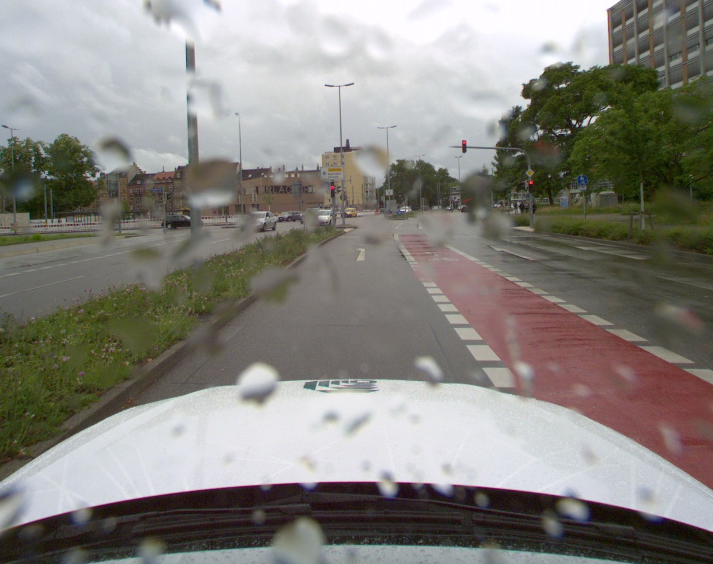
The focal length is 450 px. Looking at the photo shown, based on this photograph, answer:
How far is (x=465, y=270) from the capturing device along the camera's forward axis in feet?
36.3

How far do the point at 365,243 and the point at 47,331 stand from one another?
14.7m

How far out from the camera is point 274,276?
377 inches

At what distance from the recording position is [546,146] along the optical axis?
57340mm

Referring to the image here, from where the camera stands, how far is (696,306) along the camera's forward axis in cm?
707

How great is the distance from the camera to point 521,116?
61698 millimetres

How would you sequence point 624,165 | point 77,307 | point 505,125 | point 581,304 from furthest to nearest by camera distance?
point 505,125 > point 624,165 > point 581,304 > point 77,307

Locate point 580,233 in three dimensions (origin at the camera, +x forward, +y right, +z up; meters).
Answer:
(21.24, 10.31, 2.32)

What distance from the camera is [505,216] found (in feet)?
127

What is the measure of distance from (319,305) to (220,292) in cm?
171

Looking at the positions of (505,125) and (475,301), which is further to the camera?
(505,125)

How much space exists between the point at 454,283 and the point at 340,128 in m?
31.8

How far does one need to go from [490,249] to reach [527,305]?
9562 millimetres

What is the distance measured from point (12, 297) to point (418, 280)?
8.23m

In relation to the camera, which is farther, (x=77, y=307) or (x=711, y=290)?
(x=711, y=290)

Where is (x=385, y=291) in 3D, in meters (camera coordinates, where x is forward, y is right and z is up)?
(8.38, 0.50, -0.13)

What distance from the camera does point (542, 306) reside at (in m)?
7.08

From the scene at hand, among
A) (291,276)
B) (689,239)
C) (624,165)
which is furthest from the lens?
(624,165)

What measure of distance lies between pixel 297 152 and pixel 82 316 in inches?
1031

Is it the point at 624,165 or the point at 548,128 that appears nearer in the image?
the point at 624,165

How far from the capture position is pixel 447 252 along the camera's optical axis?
1545cm

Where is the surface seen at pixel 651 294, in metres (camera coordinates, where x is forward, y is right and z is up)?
(8.04, 5.01, -0.16)

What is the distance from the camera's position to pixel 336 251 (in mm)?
15662
